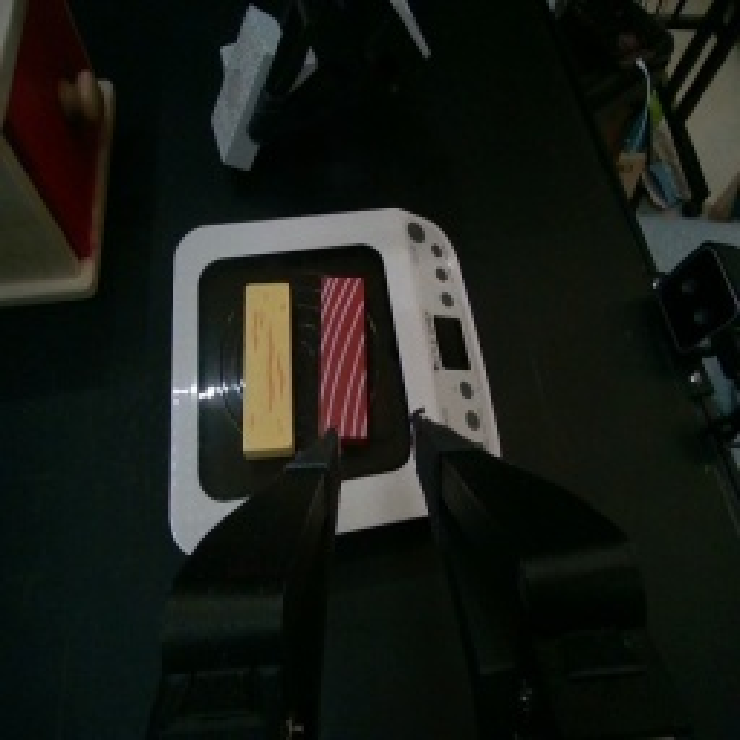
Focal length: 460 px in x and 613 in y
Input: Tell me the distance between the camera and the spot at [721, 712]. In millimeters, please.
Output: The z-distance from the camera to the spot at [721, 712] is 237 mm.
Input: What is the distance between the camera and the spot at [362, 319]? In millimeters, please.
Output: The depth of the spot at [362, 319] is 262 mm.
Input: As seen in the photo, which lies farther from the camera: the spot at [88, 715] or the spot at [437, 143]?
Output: Of the spot at [88, 715] and the spot at [437, 143], the one farther from the camera is the spot at [437, 143].
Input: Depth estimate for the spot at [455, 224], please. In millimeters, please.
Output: Measured from the camera, the spot at [455, 224] is 328 mm away.
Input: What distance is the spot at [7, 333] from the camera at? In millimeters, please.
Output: The z-distance from the camera to the spot at [7, 333] is 277 mm.
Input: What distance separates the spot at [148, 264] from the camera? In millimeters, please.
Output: The camera is separated from the spot at [148, 264] by 299 mm.
